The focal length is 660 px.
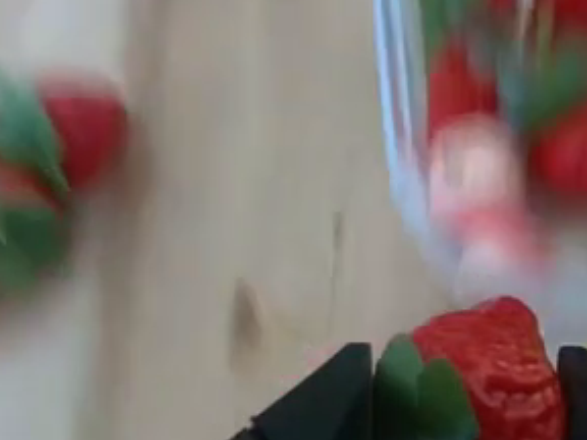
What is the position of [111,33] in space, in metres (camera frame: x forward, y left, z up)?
(0.252, 0.063, 0.066)

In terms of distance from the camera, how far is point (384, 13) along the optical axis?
23.2 cm

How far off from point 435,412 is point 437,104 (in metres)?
0.11

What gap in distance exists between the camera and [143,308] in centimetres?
20.8

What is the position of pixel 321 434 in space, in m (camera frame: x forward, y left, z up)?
(0.072, -0.003, -0.024)

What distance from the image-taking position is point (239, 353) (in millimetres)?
195

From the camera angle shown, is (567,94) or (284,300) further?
(284,300)

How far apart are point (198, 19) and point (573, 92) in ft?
0.45

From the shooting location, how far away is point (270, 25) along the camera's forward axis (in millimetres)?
239

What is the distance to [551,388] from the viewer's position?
8.8 centimetres

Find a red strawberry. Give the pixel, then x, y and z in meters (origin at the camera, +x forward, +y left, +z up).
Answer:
(484,394), at (0.088, -0.027, -0.024)

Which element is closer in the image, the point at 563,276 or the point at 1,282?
the point at 563,276

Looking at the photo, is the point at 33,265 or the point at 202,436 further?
the point at 33,265

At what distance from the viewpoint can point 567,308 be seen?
17.8 cm

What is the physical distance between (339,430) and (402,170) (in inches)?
5.56

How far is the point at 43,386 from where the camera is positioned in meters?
0.20

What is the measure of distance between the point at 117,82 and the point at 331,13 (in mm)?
78

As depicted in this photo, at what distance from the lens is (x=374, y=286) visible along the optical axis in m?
0.19
